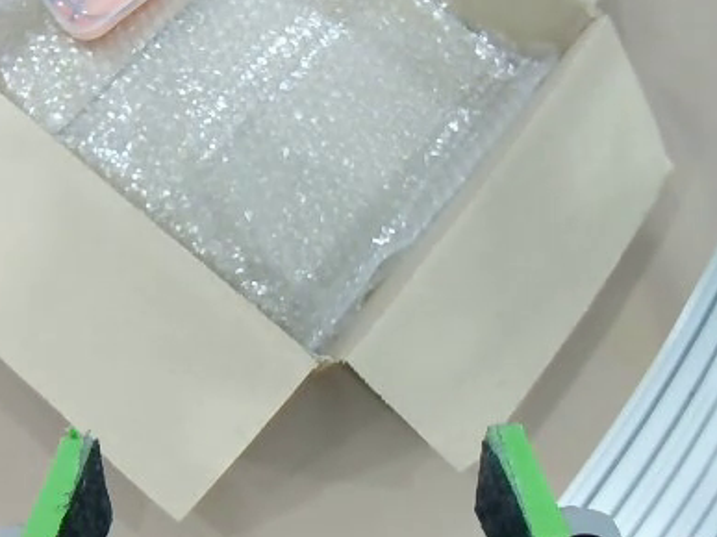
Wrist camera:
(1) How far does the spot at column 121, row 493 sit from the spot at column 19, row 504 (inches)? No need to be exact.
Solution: 3 inches
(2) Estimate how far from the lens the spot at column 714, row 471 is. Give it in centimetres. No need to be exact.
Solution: 57 centimetres
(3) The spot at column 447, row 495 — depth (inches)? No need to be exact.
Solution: 15 inches
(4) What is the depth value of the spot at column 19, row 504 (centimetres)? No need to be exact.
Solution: 36 centimetres
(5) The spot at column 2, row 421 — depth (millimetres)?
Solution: 368 millimetres
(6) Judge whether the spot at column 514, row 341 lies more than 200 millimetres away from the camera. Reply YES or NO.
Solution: YES
